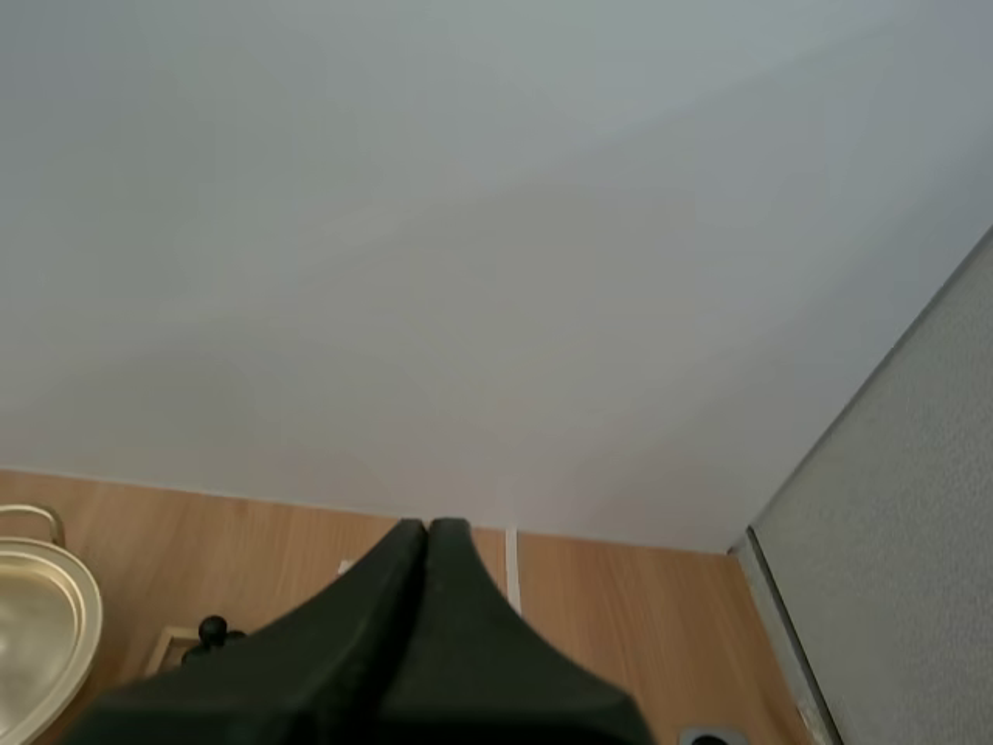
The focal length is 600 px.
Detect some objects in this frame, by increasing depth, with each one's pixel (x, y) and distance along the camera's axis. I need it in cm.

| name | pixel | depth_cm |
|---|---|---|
| brass metal pan | [50, 604] | 42.3 |
| black round knob object | [213, 632] | 46.1 |
| small wooden frame | [168, 652] | 46.4 |

